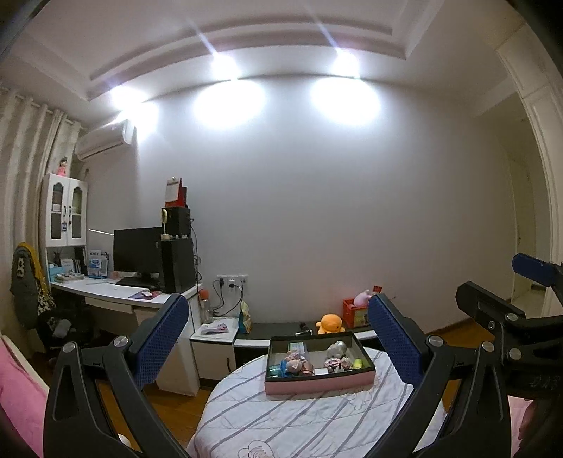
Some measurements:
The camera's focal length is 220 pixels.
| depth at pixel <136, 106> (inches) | 65.7 |
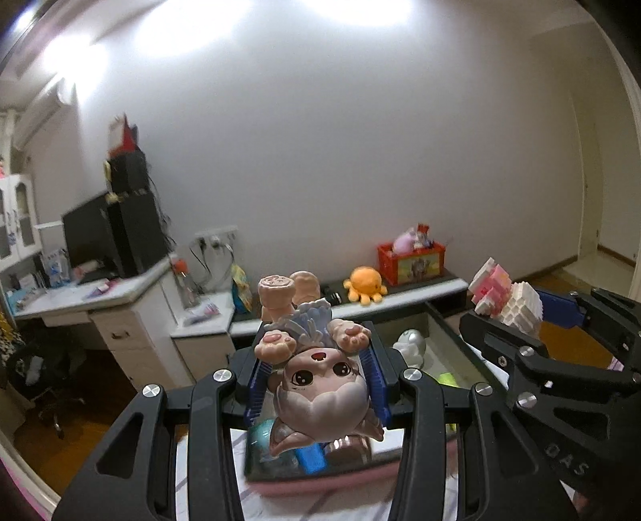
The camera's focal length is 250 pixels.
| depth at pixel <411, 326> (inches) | 14.6 |
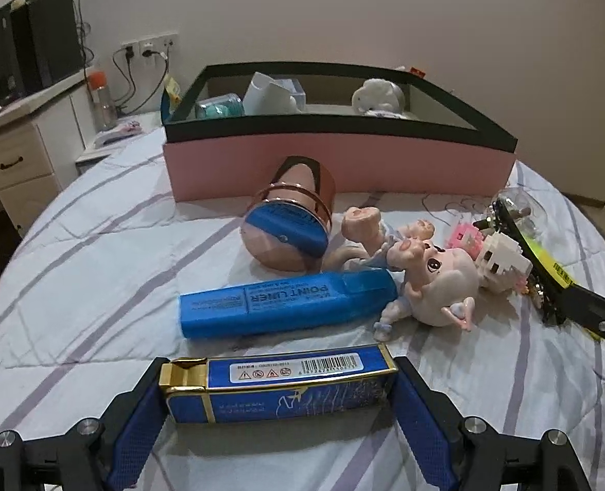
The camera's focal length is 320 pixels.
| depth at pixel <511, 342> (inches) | 5.4 |
